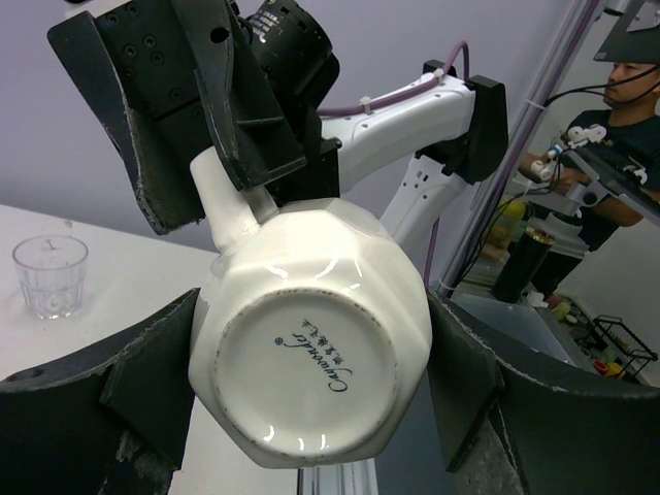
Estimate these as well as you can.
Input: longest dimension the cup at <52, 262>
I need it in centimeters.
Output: 11.6
